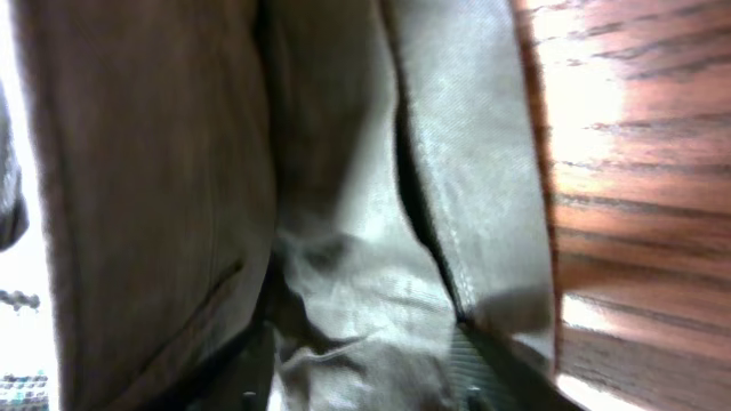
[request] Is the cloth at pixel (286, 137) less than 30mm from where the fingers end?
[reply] No
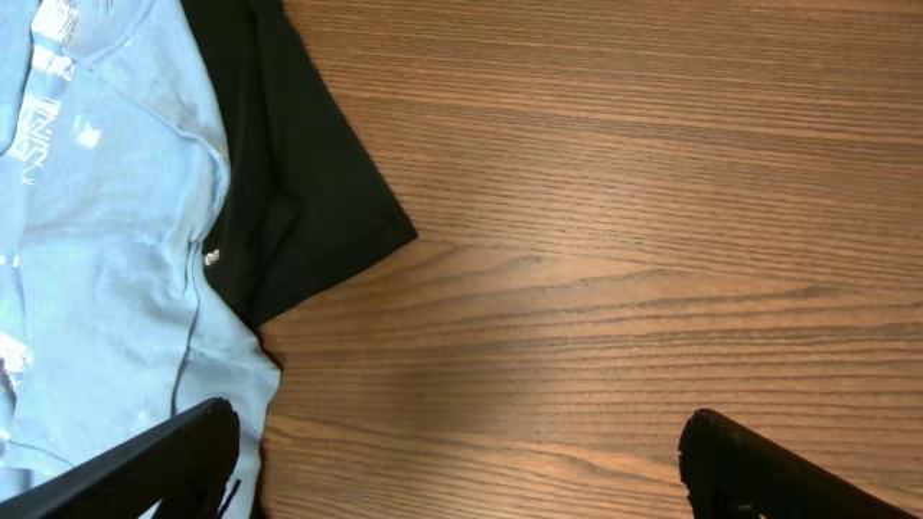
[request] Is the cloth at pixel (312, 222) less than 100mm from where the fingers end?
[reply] No
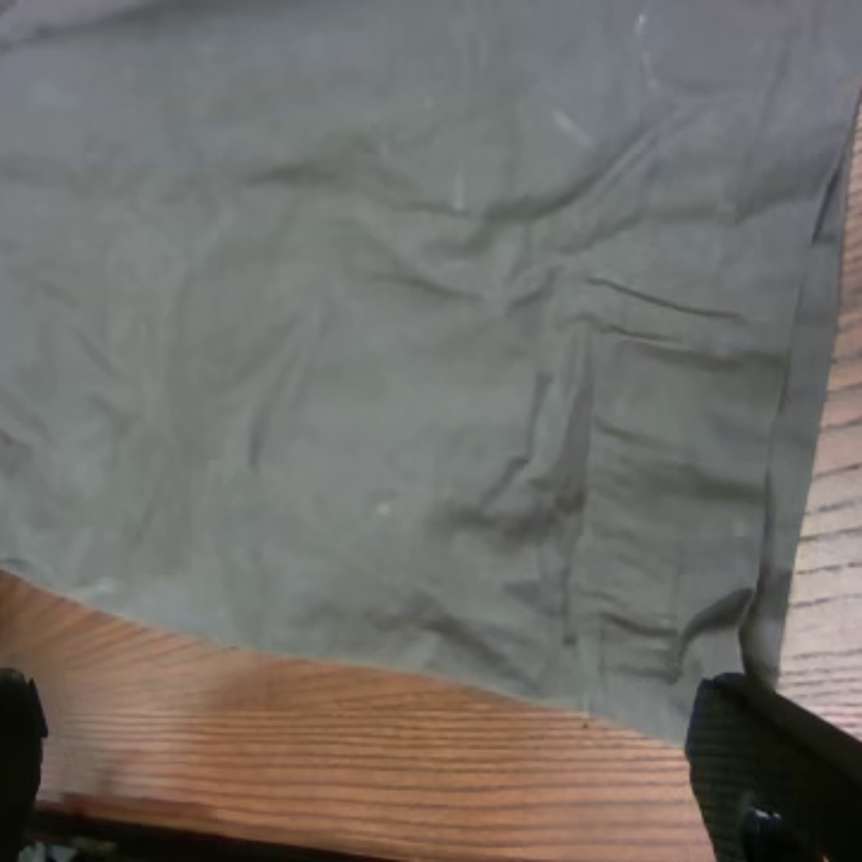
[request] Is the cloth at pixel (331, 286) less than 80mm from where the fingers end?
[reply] No
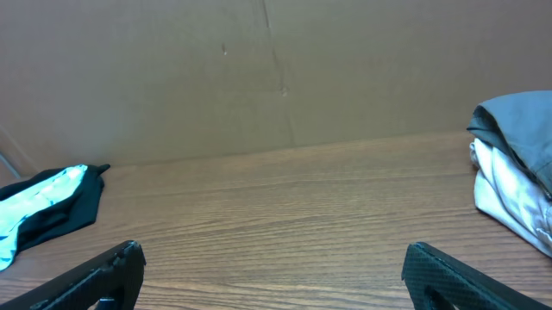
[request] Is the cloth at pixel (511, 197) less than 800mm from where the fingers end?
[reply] Yes
